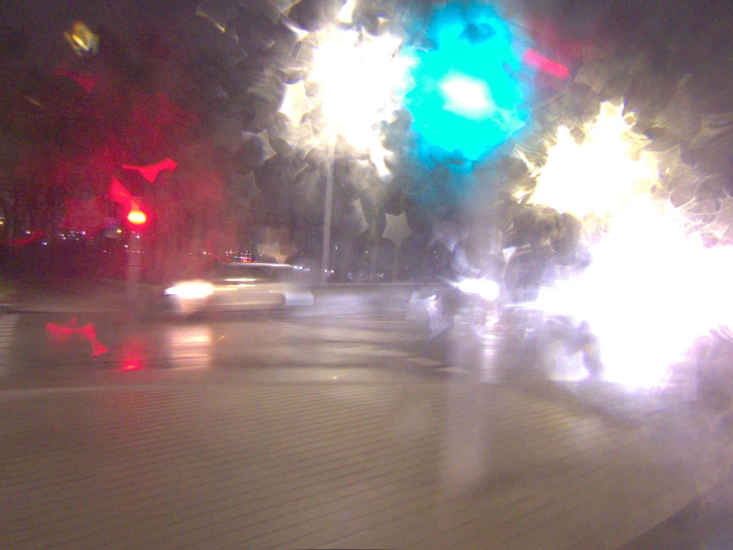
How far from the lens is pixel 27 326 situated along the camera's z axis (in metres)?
8.31

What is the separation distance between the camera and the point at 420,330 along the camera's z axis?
995 cm

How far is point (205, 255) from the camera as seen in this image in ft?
82.9

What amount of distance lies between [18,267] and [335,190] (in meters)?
25.6

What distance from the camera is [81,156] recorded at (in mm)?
18628

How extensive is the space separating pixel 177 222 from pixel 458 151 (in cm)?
1982

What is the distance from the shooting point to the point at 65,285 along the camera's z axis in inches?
667

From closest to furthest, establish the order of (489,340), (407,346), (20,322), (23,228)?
1. (489,340)
2. (407,346)
3. (20,322)
4. (23,228)

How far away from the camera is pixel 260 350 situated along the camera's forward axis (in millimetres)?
6855

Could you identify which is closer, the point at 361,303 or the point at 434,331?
the point at 434,331

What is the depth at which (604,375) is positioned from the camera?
21.4 feet

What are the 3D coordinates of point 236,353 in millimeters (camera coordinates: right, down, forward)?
(-1937, 1114, 6610)

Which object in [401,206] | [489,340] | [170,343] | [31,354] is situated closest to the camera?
[489,340]

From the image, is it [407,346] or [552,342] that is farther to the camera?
[552,342]

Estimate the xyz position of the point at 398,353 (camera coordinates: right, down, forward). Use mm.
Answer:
(507, 1216, 7272)

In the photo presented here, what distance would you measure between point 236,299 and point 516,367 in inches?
294

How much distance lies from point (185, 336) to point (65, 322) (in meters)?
3.15

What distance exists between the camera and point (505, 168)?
2.91 metres

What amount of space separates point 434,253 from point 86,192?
25543 millimetres

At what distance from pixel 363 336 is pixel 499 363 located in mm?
2768

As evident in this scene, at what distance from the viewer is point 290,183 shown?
1453 inches

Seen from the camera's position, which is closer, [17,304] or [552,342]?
[552,342]

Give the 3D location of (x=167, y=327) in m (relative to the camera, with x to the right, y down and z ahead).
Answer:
(-4.00, 1.01, 8.91)
